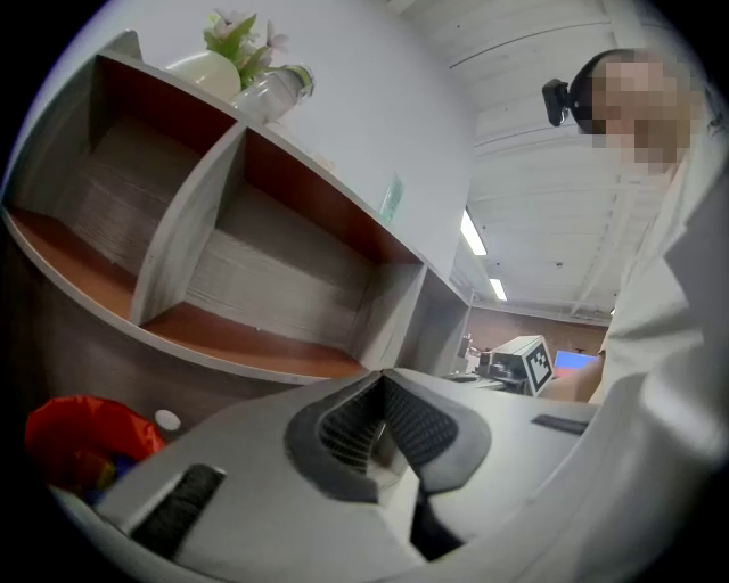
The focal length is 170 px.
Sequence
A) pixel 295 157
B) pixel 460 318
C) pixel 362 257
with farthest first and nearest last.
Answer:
pixel 460 318 → pixel 362 257 → pixel 295 157

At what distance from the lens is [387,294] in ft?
1.040

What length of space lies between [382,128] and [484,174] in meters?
1.706

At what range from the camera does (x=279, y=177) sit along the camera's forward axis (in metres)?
0.179

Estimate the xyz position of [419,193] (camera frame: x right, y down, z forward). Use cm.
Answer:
(14.4, -28.1, 46.1)

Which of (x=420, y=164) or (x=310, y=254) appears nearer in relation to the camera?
(x=310, y=254)

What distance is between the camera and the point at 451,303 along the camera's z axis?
0.466m

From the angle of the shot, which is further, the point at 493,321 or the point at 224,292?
the point at 493,321

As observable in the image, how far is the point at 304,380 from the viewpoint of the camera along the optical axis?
171 millimetres

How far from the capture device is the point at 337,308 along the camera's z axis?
33.4cm

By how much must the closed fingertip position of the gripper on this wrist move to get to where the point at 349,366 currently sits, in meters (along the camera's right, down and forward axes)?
(-0.044, 0.074, 0.154)

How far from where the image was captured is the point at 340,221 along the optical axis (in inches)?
9.77

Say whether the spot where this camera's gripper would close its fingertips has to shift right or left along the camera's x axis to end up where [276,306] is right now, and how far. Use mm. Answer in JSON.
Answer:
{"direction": "left", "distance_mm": 165}

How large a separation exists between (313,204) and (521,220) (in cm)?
247.2

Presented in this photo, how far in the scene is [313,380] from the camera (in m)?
0.178

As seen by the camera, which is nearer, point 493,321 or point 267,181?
point 267,181

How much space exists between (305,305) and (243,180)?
22.9 cm

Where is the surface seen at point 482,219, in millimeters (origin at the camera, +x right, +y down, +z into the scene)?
(1467, -910, 1954)

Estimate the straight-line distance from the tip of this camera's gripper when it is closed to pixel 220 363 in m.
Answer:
0.144

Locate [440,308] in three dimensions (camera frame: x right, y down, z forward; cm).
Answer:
(21.0, 6.1, 50.0)

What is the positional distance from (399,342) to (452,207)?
58.0cm

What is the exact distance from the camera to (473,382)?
20.6 centimetres

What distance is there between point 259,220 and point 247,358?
204mm

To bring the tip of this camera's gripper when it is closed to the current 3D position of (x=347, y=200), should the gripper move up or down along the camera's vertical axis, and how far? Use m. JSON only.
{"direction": "up", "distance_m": 0.157}

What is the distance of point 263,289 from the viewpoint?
24.8 centimetres

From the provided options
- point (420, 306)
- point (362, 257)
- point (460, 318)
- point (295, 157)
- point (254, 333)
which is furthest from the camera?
point (420, 306)

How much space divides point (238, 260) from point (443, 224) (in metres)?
0.592
